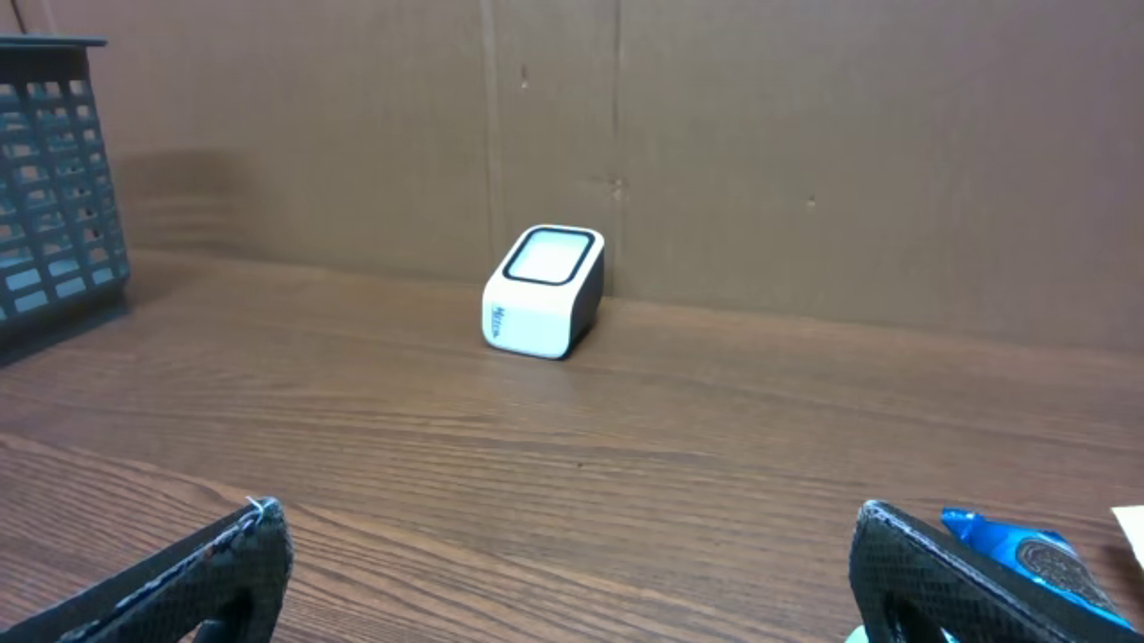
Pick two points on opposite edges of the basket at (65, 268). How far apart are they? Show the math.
Physical span ≈ 26.4 cm
Edge pixels: (64, 38), (64, 317)
Span in pixels = 317 - 38 = 279 px
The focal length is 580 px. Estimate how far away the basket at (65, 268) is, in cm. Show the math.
Distance = focal length × physical span / span in pixels = 580 × 26.4 / 279 = 54.9 cm
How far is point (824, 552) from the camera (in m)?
0.322
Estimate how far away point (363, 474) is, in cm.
39.3
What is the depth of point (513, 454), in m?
0.408
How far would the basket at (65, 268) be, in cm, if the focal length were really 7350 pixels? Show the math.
Distance = focal length × physical span / span in pixels = 7350 × 26.4 / 279 = 695.5 cm
